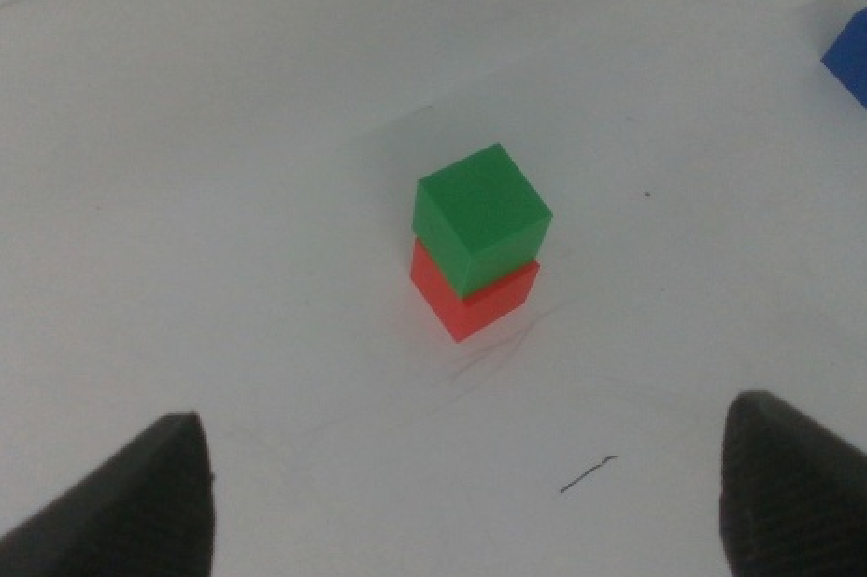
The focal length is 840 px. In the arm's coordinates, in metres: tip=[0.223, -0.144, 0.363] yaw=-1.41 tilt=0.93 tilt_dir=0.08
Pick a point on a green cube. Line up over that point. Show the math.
Green cube: pixel (483, 211)
Spot straight below the gripper: below the image
Gap right in the image: about 0.034 m
Gap up in the image: about 0.194 m
Image right, in the arm's axes = (cos(yaw), sin(yaw)) = (cos(-1.41), sin(-1.41)) = (0.160, -0.987)
Image up, in the arm's axes = (-sin(yaw), cos(yaw)) = (0.987, 0.160)
Move = gap right * image right + gap up * image up = 0.034 * (0.160, -0.987) + 0.194 * (0.987, 0.160) = (0.197, -0.003) m
Goal = tip + move = (0.223, -0.144) + (0.197, -0.003) = (0.420, -0.147) m
Length of the move = sqrt(0.197^2 + (-0.003)^2) = 0.197 m
Already lined up (within 0.02 m)? 0.197 >= 0.02, so no
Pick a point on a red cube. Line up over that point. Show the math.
Red cube: pixel (475, 297)
Spot straight below the gripper: below the image
Gap right in the image: about 0.035 m
Gap up in the image: about 0.178 m
Image right, in the arm's axes = (cos(yaw), sin(yaw)) = (cos(-1.41), sin(-1.41)) = (0.160, -0.987)
Image up, in the arm's axes = (-sin(yaw), cos(yaw)) = (0.987, 0.160)
Move = gap right * image right + gap up * image up = 0.035 * (0.160, -0.987) + 0.178 * (0.987, 0.160) = (0.181, -0.006) m
Goal = tip + move = (0.223, -0.144) + (0.181, -0.006) = (0.404, -0.150) m
Length of the move = sqrt(0.181^2 + (-0.006)^2) = 0.181 m
Already lined up (within 0.02 m)? 0.181 >= 0.02, so no
